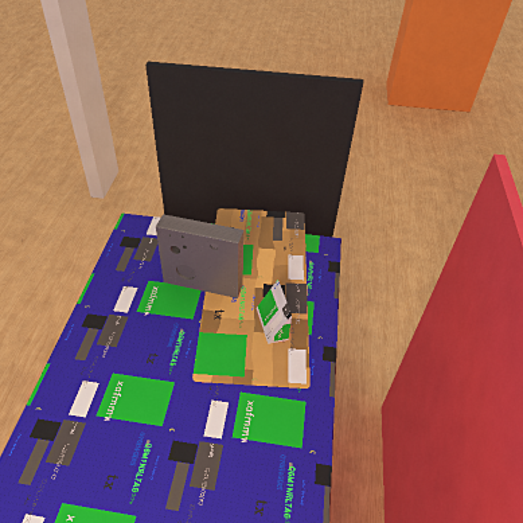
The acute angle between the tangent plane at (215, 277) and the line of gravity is 0°.
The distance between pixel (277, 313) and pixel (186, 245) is 20.8 cm.
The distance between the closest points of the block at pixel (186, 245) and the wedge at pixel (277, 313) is 4.3 cm.
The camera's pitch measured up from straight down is 46°.
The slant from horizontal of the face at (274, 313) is 62°.
